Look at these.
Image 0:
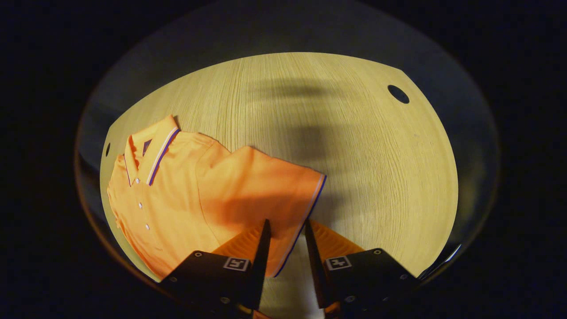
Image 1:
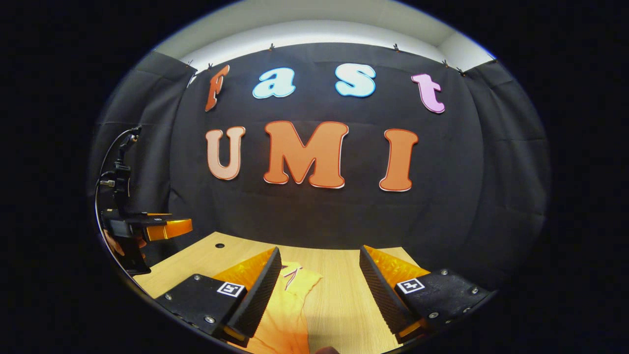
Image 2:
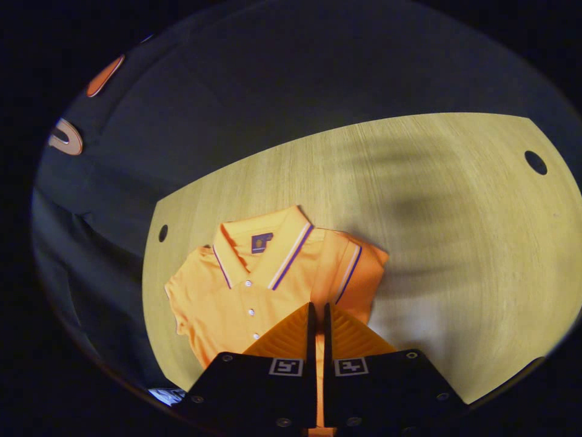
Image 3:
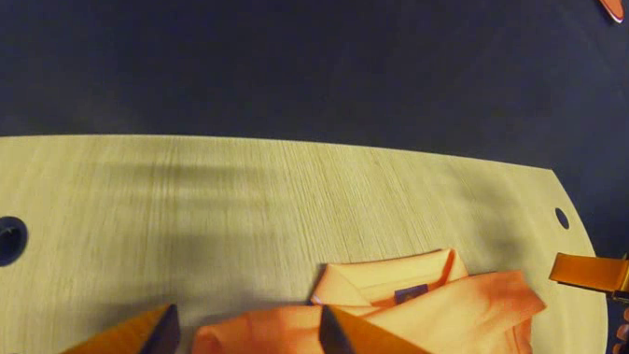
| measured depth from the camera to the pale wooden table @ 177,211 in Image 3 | 26 cm |
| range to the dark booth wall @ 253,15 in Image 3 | 19 cm |
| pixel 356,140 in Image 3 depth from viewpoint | 37 cm |
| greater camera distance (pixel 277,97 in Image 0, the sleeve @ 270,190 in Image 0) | pixel 277,97 in Image 0 |
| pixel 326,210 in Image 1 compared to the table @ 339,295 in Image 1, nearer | the table @ 339,295 in Image 1 |
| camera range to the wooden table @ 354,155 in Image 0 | 15 cm |
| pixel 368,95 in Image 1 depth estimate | 62 cm |
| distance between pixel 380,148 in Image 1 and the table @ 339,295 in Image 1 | 68 cm |
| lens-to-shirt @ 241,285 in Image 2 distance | 26 cm |
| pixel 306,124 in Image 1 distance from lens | 66 cm |
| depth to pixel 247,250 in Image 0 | 8 cm |
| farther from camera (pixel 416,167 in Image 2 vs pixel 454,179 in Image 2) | pixel 416,167 in Image 2 |
